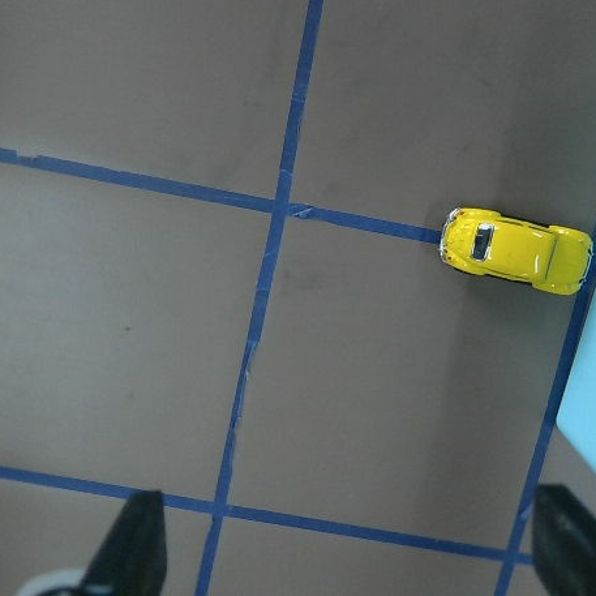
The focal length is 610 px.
1. How far forward, along the gripper's axis, is the yellow beetle car from the tips of the jaws? I need it in centimeters.
About 26.7cm.
2. Tell me whether the yellow beetle car is left or right of the end effector.
Right.
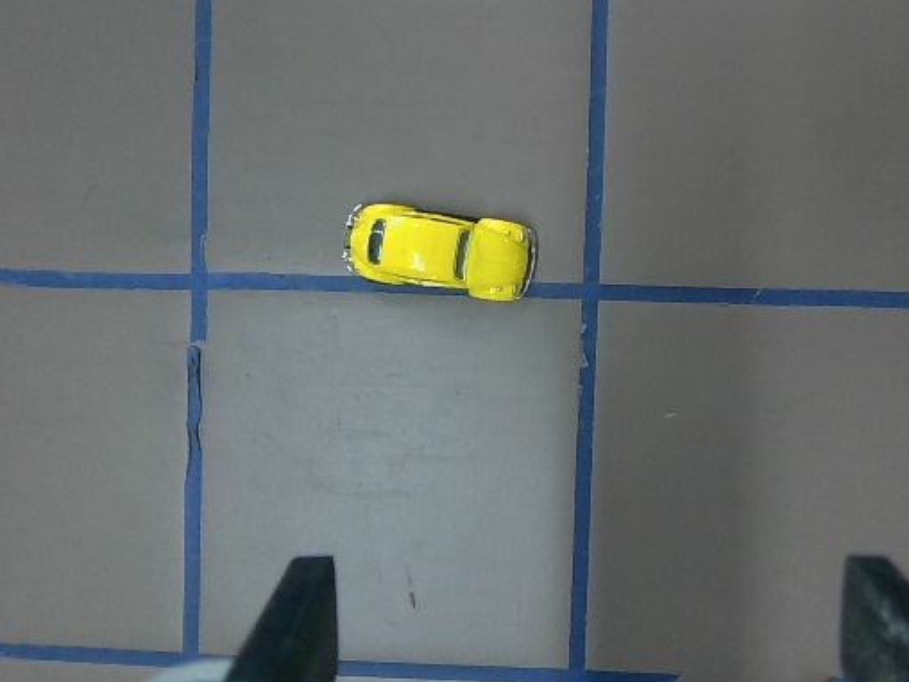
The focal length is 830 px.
3. How far forward, along the gripper's axis, is the yellow beetle car from the tips of the jaws? I need it in centimeters.
About 31.8cm.
4. Tell me whether the yellow beetle car is left or right of the end effector.
Left.
